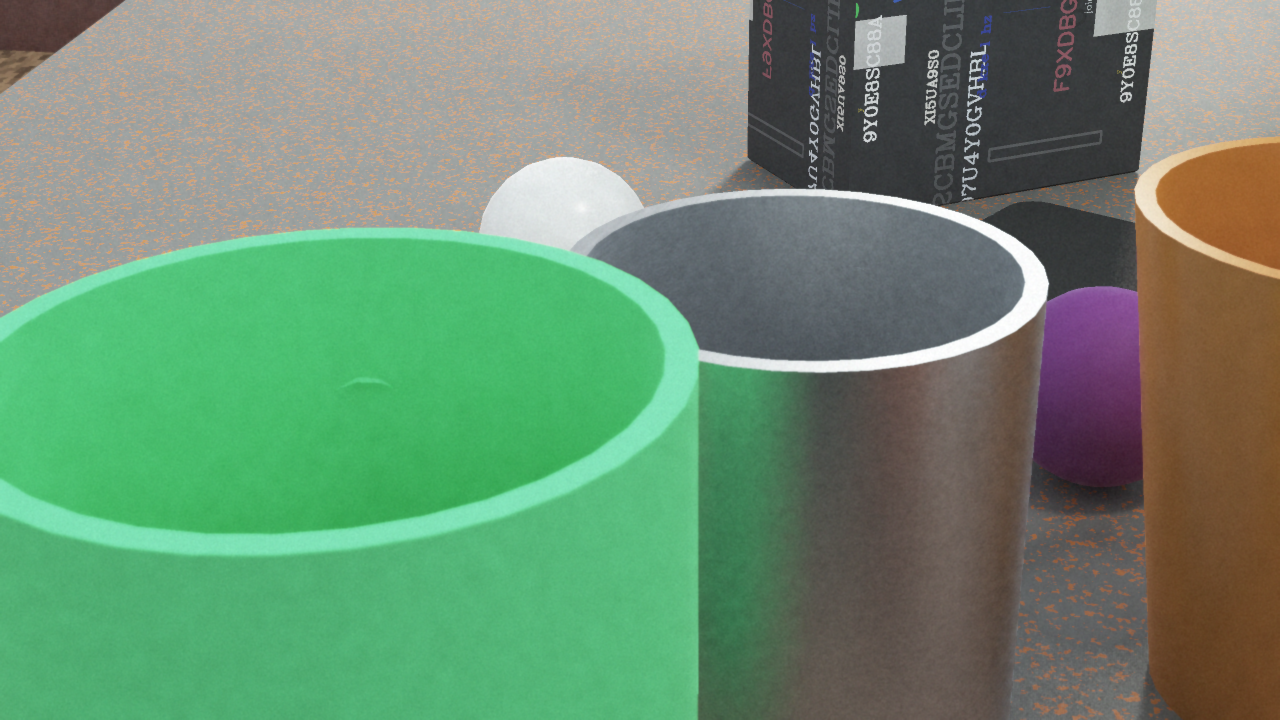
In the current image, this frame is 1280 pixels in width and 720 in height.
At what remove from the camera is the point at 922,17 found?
0.48m

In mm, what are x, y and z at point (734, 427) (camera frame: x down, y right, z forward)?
(8, 12, 226)

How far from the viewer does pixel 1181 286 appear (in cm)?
25.3

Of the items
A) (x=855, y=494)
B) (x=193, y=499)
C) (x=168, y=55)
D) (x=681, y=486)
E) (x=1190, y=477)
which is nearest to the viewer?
(x=681, y=486)

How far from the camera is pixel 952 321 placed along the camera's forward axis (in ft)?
0.90

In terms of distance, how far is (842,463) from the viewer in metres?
0.23

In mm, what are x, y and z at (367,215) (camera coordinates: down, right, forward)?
(-40, -76, 503)

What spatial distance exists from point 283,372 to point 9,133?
0.42 meters

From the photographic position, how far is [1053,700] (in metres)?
0.29

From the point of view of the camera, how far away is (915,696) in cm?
24.5

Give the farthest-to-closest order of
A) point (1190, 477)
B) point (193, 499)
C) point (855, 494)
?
point (1190, 477)
point (855, 494)
point (193, 499)

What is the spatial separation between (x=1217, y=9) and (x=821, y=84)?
282 millimetres

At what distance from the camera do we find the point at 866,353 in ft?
0.94

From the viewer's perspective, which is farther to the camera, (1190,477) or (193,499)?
(1190,477)

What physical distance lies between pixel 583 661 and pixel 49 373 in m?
0.06

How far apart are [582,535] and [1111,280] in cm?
31.4

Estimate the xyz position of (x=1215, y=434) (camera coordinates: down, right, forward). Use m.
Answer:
(0.011, 0.082, 0.257)

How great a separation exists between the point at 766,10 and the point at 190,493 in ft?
1.15

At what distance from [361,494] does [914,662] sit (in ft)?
0.27

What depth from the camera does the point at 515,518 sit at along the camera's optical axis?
5.39 inches

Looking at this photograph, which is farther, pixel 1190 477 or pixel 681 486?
pixel 1190 477

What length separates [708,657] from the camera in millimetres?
242
